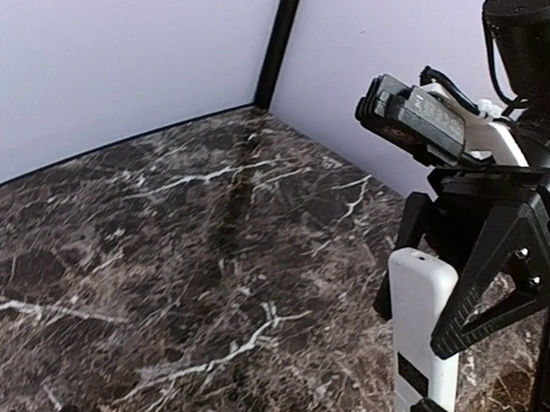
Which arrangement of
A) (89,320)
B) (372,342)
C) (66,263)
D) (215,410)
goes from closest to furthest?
(215,410), (89,320), (66,263), (372,342)

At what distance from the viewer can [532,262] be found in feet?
0.526

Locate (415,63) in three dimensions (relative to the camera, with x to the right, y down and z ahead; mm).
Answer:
(266, -269, 662)

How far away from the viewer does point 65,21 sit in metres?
0.415

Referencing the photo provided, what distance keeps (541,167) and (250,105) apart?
76.2 cm

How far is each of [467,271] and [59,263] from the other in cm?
38.4

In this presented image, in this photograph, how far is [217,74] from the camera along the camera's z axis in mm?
725

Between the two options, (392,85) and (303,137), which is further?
(303,137)

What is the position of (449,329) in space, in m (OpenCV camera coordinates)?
(0.084, 0.057, 0.164)

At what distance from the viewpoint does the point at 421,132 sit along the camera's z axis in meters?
0.167

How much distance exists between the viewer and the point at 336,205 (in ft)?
1.961

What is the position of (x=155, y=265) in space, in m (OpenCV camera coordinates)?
(-0.132, 0.066, 0.407)

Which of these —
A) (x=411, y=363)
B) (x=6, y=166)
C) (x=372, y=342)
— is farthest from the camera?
(x=6, y=166)

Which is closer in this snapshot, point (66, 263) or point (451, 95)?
point (451, 95)

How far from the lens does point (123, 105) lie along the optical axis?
581 mm

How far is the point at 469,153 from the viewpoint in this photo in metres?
0.200

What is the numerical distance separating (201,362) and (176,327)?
0.044 metres

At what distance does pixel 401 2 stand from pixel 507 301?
637mm

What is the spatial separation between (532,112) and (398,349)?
167mm

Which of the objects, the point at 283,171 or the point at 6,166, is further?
the point at 283,171

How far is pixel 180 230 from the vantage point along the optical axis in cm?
46.3

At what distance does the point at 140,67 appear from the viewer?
56.5cm

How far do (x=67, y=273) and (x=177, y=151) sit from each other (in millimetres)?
289
